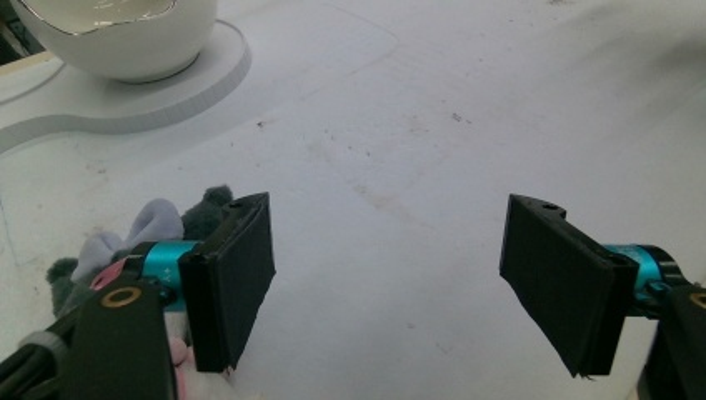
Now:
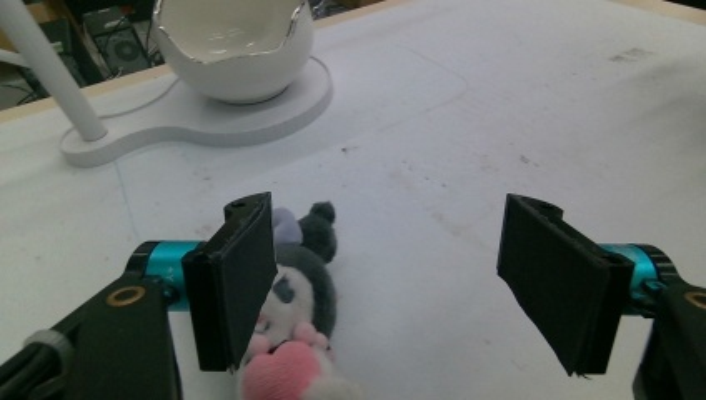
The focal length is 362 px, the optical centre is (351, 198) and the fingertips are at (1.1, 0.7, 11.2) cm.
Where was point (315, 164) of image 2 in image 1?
[227, 143]
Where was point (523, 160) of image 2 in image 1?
[455, 118]
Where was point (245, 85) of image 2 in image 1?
[141, 58]
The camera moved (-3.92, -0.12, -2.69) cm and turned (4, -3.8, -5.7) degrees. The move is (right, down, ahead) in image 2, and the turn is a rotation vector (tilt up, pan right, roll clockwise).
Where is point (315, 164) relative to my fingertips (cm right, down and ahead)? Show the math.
Same point in image 1: (227, 143)
Lens distortion: small
Corrected for the turn = (227, 143) rotated by (-4, 3.8, 5.7) degrees = (259, 159)
Disparity in x = 259 - 315 = -56 px
Pixels from centre = 259 - 351 = -92 px
Depth = (focal length * move right - pixels from centre * move ahead) / disparity = (362 * (-3.92) - (-92) * (-2.69)) / (-56) = (-1419.04 - 247.48) / (-56) = -1666.52 / (-56) = 29.8 cm
Right of the camera = (x - centre x) * depth / focal length = (315 - 351) * 29.8 / 362 = -3.0 cm
Down from the camera = (y - centre y) * depth / focal length = (164 - 198) * 29.8 / 362 = -2.8 cm
Offset = (right, down, depth) - fingertips = (-3.0, -2.8, 29.8) - (1.1, 0.7, 11.2) = (-4.1, -3.5, 18.6) cm
Is that point where the fingertips would close? no
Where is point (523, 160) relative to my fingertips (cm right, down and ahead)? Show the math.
Same point in image 1: (455, 118)
Lens distortion: small
Corrected for the turn = (455, 118) rotated by (-4, 3.8, 5.7) degrees = (486, 155)
Disparity in x = 486 - 523 = -37 px
Pixels from centre = 486 - 351 = 135 px
Depth = (focal length * move right - pixels from centre * move ahead) / disparity = (362 * (-3.92) - 135 * (-2.69)) / (-37) = (-1419.04 - (-363.15)) / (-37) = -1055.89 / (-37) = 28.5 cm
Right of the camera = (x - centre x) * depth / focal length = (523 - 351) * 28.5 / 362 = 13.5 cm
Down from the camera = (y - centre y) * depth / focal length = (160 - 198) * 28.5 / 362 = -3.0 cm
Offset = (right, down, depth) - fingertips = (13.5, -3.0, 28.5) - (1.1, 0.7, 11.2) = (12.4, -3.7, 17.3) cm
Is that point where the fingertips would close? no
